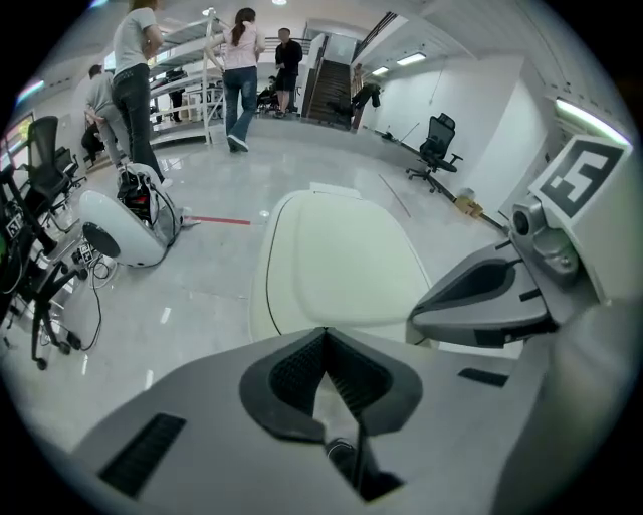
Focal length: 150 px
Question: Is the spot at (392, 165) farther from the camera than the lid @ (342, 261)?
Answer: yes

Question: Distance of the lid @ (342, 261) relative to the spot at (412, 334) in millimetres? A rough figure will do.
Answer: The distance is about 97 mm.

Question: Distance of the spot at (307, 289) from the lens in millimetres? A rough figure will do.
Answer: Looks like 128 mm.

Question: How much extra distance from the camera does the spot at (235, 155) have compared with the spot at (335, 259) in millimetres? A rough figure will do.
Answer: Looks like 1157 mm.

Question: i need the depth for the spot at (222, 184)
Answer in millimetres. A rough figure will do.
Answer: The camera is 909 mm from the spot at (222, 184).

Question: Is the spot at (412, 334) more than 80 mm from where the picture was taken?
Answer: yes

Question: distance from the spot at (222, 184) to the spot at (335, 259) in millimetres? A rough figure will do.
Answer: 1167 mm

